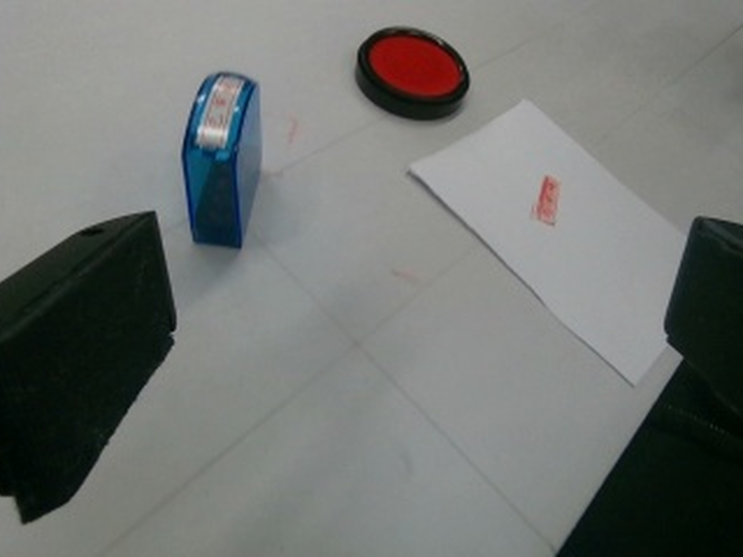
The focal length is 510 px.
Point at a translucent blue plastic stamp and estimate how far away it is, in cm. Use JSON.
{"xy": [224, 140], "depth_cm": 18.2}
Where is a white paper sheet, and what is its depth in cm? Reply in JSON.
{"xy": [595, 254], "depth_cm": 26.5}
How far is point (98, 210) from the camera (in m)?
0.21
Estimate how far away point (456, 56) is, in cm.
30.9
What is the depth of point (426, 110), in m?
0.28
